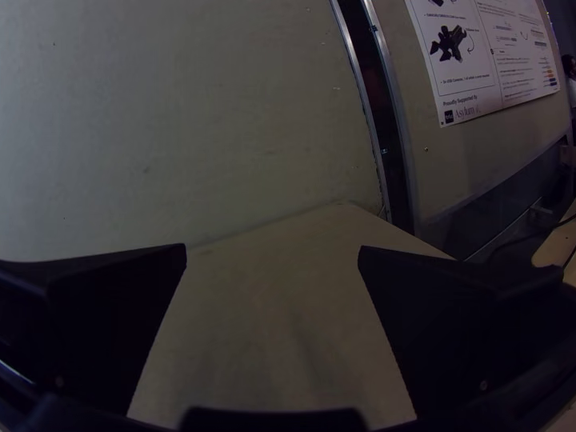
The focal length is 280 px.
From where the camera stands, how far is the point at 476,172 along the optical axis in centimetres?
69.4

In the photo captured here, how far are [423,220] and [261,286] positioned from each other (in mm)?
511

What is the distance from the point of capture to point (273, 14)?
1.543 feet

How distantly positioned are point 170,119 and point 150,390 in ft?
1.553

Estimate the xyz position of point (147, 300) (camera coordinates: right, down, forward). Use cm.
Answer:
(-4.4, 2.8, 7.6)

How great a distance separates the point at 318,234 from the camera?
1.552 ft

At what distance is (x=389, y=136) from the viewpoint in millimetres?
596

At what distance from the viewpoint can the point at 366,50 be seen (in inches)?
20.79

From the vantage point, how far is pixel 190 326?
1.008 feet

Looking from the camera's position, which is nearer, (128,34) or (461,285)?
(461,285)

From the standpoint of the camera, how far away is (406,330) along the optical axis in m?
0.075

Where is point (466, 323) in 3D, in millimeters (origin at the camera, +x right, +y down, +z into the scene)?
(42, 26, 51)

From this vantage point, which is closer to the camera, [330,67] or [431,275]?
[431,275]

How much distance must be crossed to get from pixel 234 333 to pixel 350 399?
0.504 ft

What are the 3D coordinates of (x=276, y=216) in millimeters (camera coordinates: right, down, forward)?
(-25, 1, 587)

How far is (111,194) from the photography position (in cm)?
49.7

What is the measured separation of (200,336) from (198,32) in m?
0.545

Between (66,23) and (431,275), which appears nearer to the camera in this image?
(431,275)

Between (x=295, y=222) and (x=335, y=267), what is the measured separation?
0.666 feet

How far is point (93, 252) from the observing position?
0.517 m

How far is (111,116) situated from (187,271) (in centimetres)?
35.3
